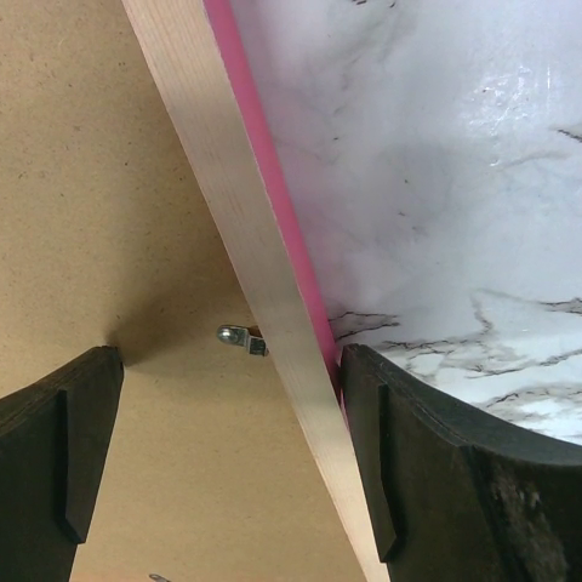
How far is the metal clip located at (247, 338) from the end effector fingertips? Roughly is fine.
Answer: 9 mm
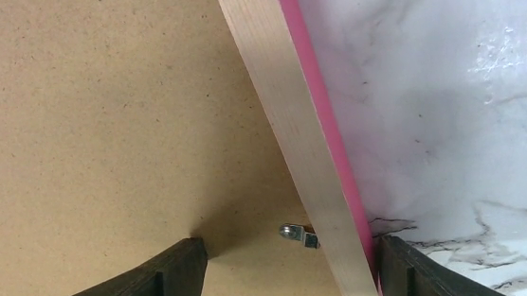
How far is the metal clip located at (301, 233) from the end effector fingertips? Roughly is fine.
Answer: 8 mm
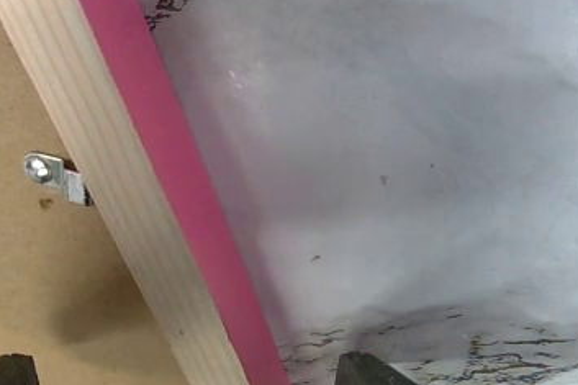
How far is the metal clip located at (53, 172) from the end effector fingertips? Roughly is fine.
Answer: 53 mm
